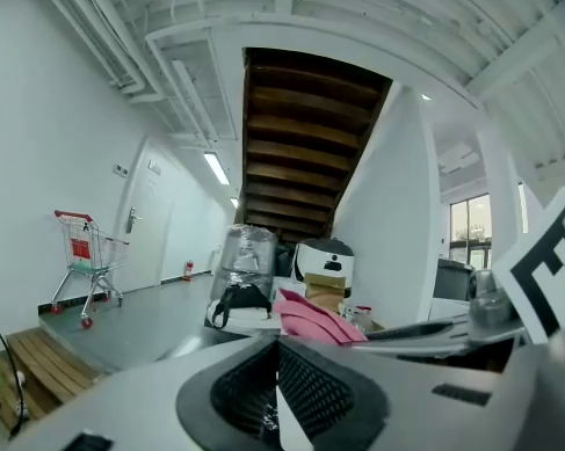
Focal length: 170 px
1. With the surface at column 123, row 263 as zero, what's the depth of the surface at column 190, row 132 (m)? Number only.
0.48
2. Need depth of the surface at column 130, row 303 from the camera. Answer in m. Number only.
1.51
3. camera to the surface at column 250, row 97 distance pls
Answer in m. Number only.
1.46
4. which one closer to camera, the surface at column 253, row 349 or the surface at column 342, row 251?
surface at column 253, row 349
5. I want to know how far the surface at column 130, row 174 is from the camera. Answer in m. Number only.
1.69
